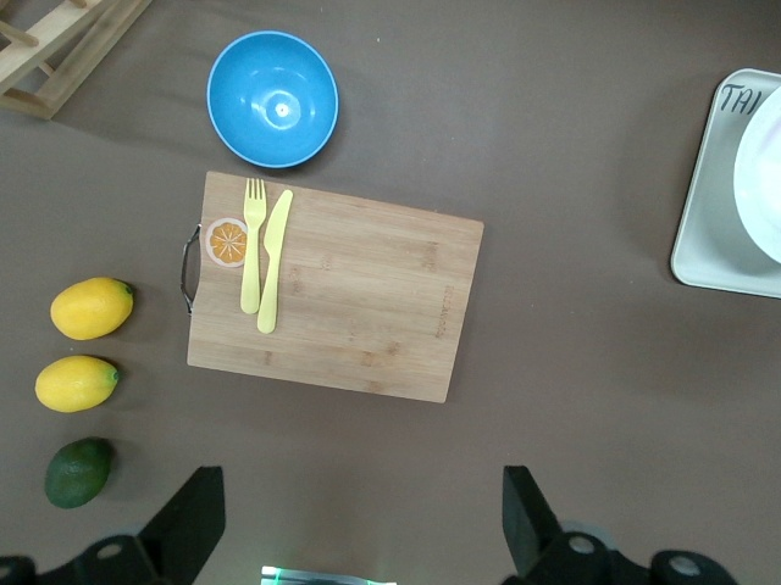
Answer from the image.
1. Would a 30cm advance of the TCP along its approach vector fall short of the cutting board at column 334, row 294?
yes
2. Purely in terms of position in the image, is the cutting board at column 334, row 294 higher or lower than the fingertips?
higher
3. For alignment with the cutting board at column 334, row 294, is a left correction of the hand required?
yes
